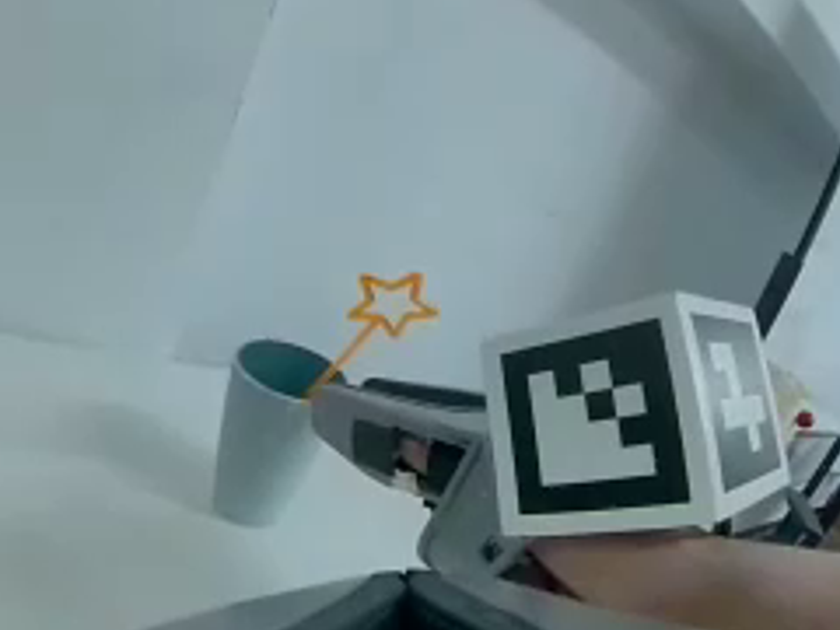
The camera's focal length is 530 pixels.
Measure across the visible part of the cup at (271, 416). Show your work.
Real size ≈ 12.6 cm
Edges: (258, 522), (280, 344)
Size in the image = √((280 − 258)² + (522 − 344)²) = 179 px
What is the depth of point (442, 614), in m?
0.088
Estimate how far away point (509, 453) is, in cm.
15.6
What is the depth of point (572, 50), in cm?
74.8
